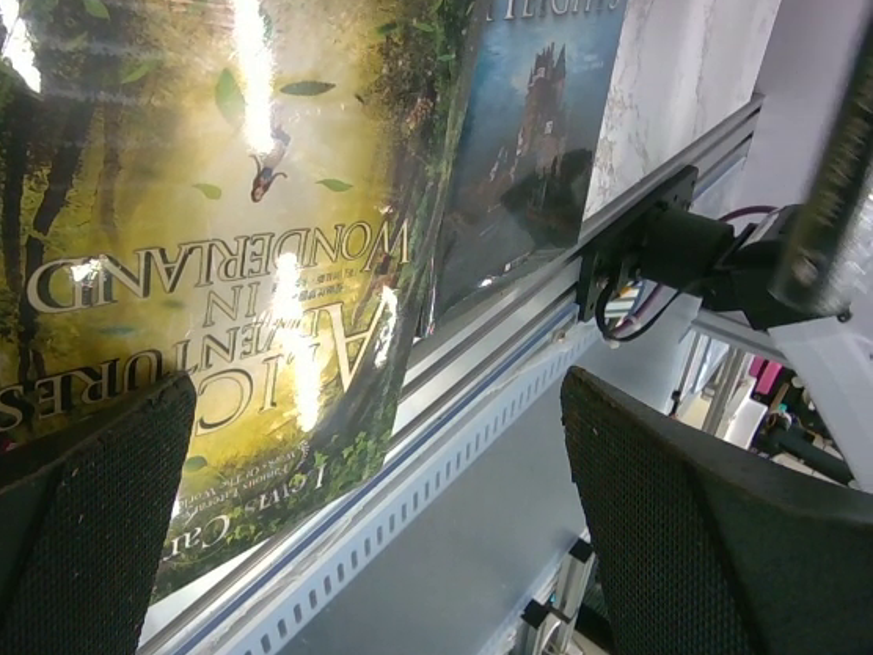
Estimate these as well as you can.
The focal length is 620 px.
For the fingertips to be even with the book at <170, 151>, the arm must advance 2.1 centimeters.
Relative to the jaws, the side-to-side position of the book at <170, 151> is 4.1 centimeters left.
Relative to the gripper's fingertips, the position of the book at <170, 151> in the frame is higher.
